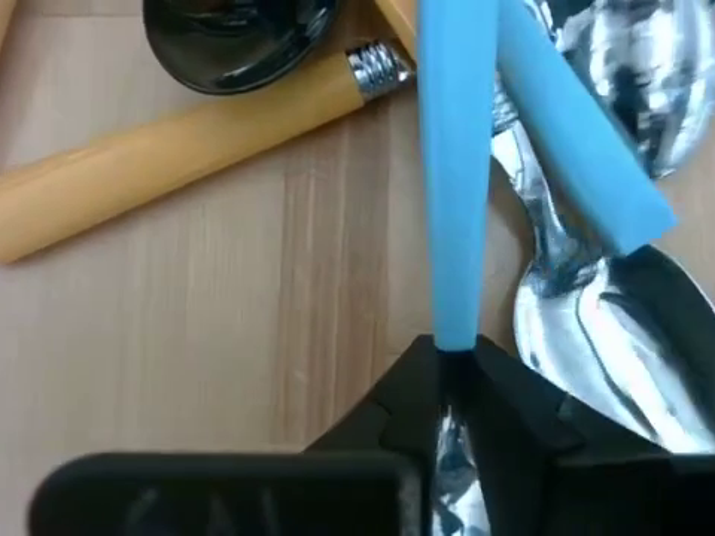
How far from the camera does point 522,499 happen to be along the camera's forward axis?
6.6cm

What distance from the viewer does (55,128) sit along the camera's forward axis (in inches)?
4.21

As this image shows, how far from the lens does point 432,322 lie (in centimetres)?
10.2

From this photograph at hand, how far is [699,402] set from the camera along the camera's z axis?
90 mm

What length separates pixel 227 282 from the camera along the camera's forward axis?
0.10 metres

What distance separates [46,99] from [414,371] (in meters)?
0.10

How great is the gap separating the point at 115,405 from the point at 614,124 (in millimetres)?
118

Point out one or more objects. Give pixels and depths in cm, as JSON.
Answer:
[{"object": "light-blue spoon", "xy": [455, 177], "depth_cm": 8.5}, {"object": "silver bowl", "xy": [651, 358], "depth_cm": 9.2}, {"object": "orange spoon", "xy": [146, 149], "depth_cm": 10.1}]

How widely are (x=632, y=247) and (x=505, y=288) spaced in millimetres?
26

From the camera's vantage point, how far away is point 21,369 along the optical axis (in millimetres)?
106

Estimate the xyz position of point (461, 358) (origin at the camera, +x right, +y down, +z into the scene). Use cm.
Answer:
(2.0, 1.8, 9.3)

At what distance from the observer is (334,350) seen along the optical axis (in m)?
0.10

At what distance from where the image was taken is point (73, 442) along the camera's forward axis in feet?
0.34

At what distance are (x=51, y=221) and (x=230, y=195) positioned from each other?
36 millimetres

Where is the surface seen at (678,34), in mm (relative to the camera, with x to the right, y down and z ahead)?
(66, -48, 94)
